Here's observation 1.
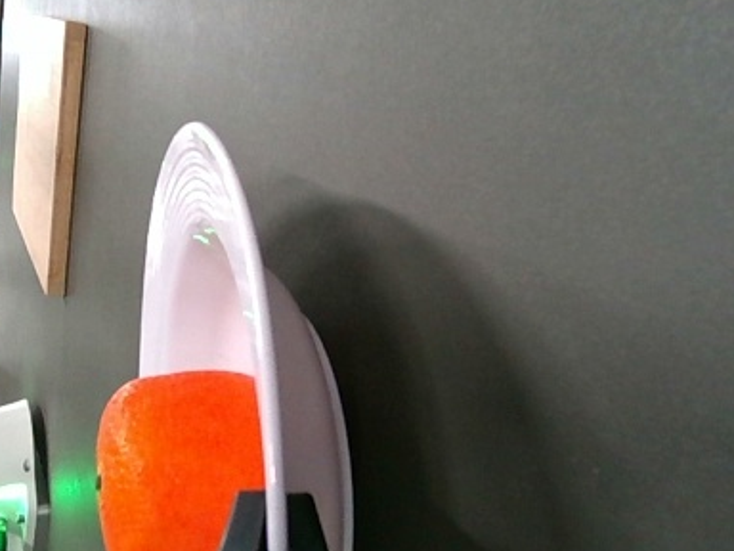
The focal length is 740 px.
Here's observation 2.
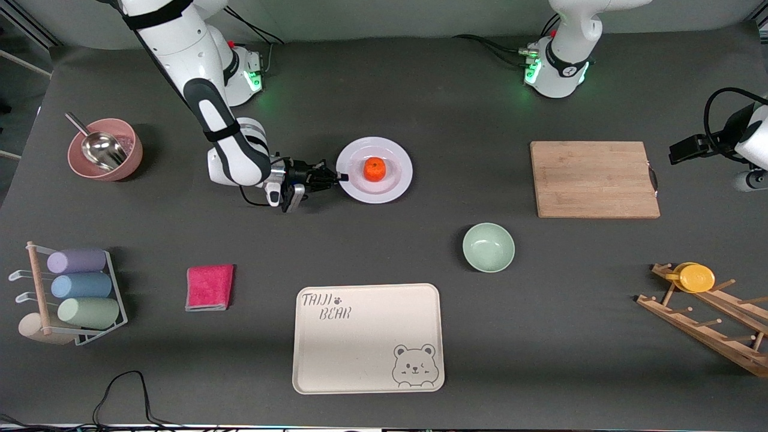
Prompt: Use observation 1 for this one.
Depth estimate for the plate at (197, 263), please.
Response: 24.8 centimetres.

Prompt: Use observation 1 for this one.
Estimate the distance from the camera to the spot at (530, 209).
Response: 16.3 centimetres.

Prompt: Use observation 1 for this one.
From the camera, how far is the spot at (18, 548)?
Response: 70.6 centimetres.

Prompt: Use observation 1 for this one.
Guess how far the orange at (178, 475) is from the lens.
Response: 18.8 centimetres.

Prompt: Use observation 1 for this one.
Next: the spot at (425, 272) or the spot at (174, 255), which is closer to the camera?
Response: The spot at (425, 272).

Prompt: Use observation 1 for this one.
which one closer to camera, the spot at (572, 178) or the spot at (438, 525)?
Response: The spot at (572, 178).

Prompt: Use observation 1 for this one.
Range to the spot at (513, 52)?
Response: 16.8 centimetres.

